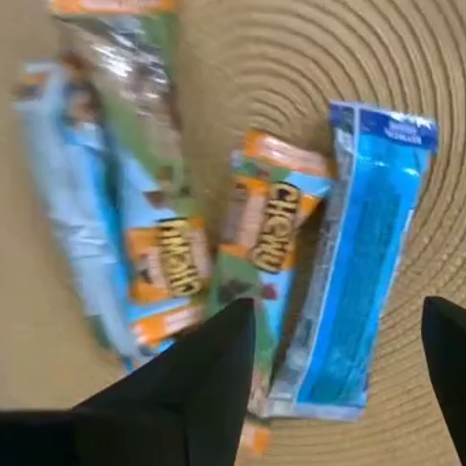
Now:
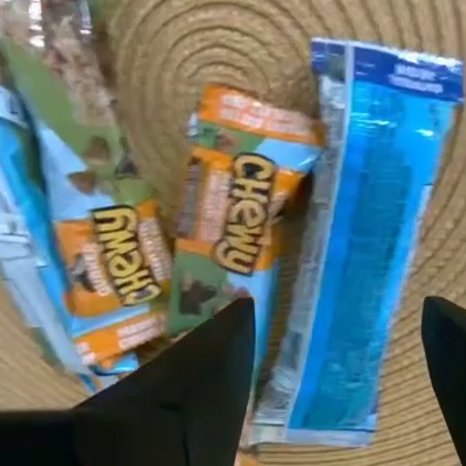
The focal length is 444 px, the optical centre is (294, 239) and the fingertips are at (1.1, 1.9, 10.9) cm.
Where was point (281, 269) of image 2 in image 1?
[300, 269]
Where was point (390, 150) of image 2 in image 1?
[385, 184]
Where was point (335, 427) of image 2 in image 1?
[334, 402]
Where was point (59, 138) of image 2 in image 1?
[141, 165]
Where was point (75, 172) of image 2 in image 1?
[150, 191]
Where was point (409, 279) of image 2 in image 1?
[395, 281]
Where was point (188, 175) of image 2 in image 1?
[234, 196]
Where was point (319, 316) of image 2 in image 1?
[327, 308]
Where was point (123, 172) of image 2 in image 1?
[182, 192]
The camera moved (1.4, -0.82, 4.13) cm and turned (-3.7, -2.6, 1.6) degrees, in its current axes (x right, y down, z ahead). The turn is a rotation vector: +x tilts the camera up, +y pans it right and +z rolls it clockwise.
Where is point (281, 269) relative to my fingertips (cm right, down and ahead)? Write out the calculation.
Match in image 1: (300, 269)
Lens distortion: small
Without the rotation = (300, 269) rotated by (3.7, 2.6, -1.6) degrees = (321, 240)
Disparity in x = 321 - 281 = 40 px
Pixels from centre = 321 - 294 = 27 px
Depth = (focal length · move right - pixels from centre · move ahead) / disparity = (444 · 1.4 - 27 · 4.13) / 40 = (621.6 - 111.51) / 40 = 510.09 / 40 = 12.8 cm
Right of the camera = (x - centre x) · depth / focal length = (281 - 294) · 12.8 / 444 = -0.4 cm
Down from the camera = (y - centre y) · depth / focal length = (269 - 239) · 12.8 / 444 = 0.9 cm
From the fingertips = (right, down, depth) - fingertips = (-0.4, 0.9, 12.8) - (1.1, 1.9, 10.9) = (-1.5, -1.0, 1.9) cm
Would closing now pinch that exact spot? no
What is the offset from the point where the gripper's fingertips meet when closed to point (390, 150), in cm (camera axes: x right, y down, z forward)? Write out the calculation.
Match in image 1: (385, 184)
Lens distortion: small
Without the rotation = (385, 184) rotated by (3.7, 2.6, -1.6) degrees = (405, 151)
Disparity in x = 405 - 390 = 15 px
Pixels from centre = 405 - 294 = 111 px
Depth = (focal length · move right - pixels from centre · move ahead) / disparity = (444 · 1.4 - 111 · 4.13) / 15 = (621.6 - 458.43) / 15 = 163.17 / 15 = 10.9 cm
Right of the camera = (x - centre x) · depth / focal length = (390 - 294) · 10.9 / 444 = 2.4 cm
Down from the camera = (y - centre y) · depth / focal length = (150 - 239) · 10.9 / 444 = -2.2 cm
From the fingertips = (right, down, depth) - fingertips = (2.4, -2.2, 10.9) - (1.1, 1.9, 10.9) = (1.3, -4.1, 0.0) cm
Would closing now pinch that exact spot? no
